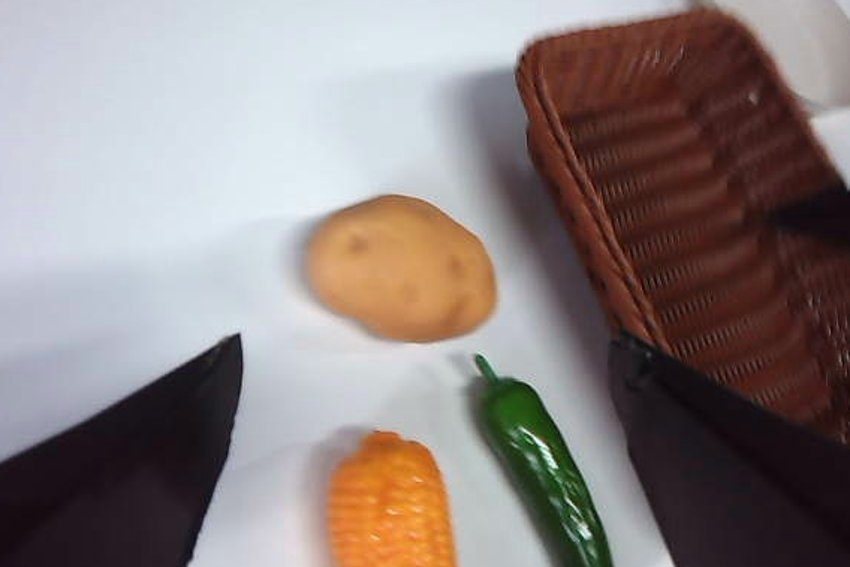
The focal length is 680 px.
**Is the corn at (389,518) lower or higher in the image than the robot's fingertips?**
In the image, the corn at (389,518) appears lower than the robot's fingertips.

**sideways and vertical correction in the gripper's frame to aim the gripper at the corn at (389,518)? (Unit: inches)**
Aligning the claw with the corn at (389,518) in the tool frame takes 0.5 in left and 4.7 in down.

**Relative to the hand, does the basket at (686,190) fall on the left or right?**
Right, as far as I can tell.

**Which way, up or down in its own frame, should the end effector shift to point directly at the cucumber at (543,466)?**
Shift down.

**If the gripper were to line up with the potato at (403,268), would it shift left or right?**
The answer is left.

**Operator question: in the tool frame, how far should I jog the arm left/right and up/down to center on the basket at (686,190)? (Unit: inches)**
Move the gripper 6.5 in right and 2.5 in down.

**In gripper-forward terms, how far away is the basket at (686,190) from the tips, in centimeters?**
30.2 cm or so.

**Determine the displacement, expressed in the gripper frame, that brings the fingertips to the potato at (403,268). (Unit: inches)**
The fingertips will meet the potato at (403,268) after a gripper-frame move of 0.4 in left, 2.0 in down and 6.1 in forward.

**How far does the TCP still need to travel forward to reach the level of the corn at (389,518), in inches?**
The corn at (389,518): 3.2 in.

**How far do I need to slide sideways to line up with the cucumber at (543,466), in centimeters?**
Estimate: 5.3 cm right.

